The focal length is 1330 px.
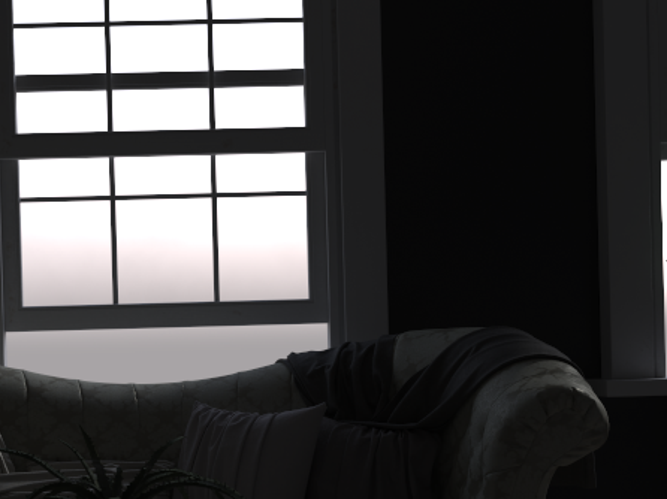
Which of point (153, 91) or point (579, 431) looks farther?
point (153, 91)

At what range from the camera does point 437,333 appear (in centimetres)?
490

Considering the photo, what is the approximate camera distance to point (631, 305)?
570 centimetres

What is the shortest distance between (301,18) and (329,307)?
1.21m

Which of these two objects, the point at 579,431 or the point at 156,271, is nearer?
the point at 579,431

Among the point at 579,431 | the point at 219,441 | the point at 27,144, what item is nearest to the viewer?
the point at 579,431

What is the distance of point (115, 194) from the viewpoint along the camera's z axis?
557 cm

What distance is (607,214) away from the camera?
572cm

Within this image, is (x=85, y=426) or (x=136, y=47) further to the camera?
(x=136, y=47)

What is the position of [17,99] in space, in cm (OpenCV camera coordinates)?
(-132, -63, 550)

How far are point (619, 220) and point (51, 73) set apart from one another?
245 centimetres

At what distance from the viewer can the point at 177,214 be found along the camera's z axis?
5.60 metres

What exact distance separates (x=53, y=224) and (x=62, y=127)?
41cm

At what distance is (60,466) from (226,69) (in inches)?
73.7

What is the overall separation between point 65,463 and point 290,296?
136cm

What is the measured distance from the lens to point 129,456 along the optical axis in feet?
15.8

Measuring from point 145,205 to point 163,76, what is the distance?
0.54 meters

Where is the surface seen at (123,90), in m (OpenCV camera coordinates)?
(-0.88, -0.66, 5.56)

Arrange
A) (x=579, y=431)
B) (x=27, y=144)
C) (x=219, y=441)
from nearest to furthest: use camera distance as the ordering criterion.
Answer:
(x=579, y=431)
(x=219, y=441)
(x=27, y=144)

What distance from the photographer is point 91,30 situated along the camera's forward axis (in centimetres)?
556

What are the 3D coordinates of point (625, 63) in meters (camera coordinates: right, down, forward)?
(1.21, -0.77, 5.77)

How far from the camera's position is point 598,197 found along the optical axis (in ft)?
19.1

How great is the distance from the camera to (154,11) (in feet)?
18.4
